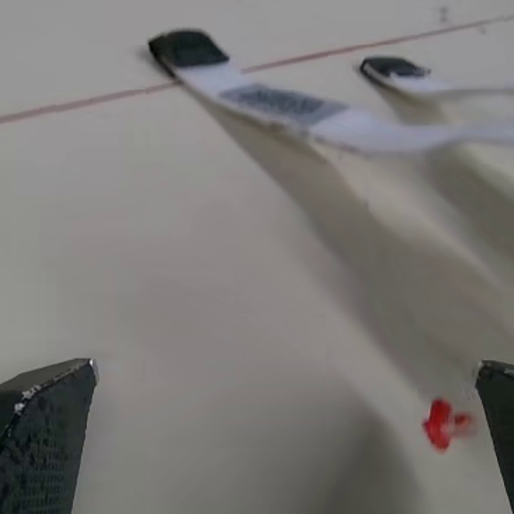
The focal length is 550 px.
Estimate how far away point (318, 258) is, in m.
0.15
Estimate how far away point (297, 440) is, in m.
0.11
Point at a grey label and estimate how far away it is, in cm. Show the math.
Position in the image: (301, 108)
Endpoints: (230, 90), (327, 116)
Size in the image = sqrt((327 - 230)^2 + (116 - 90)^2) = 100 px
Actual size: about 3.5 cm
Depth = focal length * actual size / size in the image = 550 * 3.5 / 100 = 19.2 cm
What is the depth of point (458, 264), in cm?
15.9
